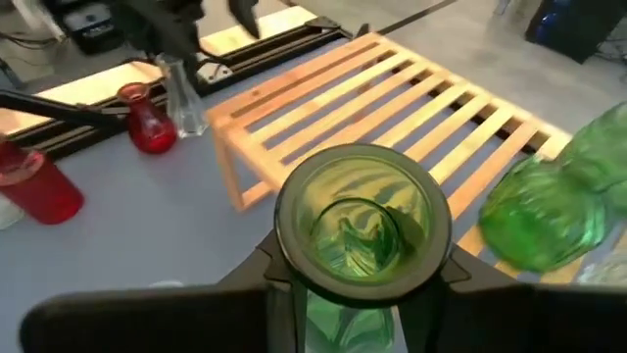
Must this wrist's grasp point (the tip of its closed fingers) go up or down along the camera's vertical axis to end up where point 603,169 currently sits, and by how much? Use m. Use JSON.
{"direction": "up", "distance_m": 0.022}

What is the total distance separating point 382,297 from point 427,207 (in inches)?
0.95

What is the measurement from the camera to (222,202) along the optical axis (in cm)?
44.4

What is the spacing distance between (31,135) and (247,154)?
0.427 meters

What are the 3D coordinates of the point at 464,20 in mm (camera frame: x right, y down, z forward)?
(1205, -1218, 2492)

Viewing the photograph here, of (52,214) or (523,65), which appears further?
(523,65)

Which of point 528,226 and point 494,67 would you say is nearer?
point 528,226

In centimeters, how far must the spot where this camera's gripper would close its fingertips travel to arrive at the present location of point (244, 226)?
33.2

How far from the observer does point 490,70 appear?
2039 mm

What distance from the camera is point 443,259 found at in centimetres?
7.1

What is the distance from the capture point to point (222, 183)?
46.5 cm

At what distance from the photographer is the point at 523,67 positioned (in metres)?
2.074

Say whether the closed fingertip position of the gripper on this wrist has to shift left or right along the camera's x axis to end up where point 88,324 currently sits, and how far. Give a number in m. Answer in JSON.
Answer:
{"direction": "left", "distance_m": 0.036}

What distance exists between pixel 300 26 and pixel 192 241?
553mm

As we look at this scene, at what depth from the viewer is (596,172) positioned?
0.606 feet

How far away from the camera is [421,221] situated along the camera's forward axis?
0.249ft

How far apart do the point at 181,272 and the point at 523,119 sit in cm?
41.4

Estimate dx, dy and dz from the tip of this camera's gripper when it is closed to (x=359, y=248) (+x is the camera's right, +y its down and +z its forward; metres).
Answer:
(0.001, 0.000, -0.029)

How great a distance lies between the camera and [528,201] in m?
0.208

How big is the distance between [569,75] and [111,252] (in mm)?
2621

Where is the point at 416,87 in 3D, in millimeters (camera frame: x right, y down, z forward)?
(115, -95, 347)

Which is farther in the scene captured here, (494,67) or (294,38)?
(494,67)

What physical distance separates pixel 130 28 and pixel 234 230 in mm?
254

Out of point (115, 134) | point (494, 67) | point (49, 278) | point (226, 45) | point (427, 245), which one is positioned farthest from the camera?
point (494, 67)

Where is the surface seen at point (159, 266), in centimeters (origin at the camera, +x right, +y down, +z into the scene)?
(-18.5, 11.0, 38.4)

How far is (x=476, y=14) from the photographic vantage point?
8.399 ft

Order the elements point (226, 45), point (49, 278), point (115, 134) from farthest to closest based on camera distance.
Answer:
point (226, 45)
point (115, 134)
point (49, 278)
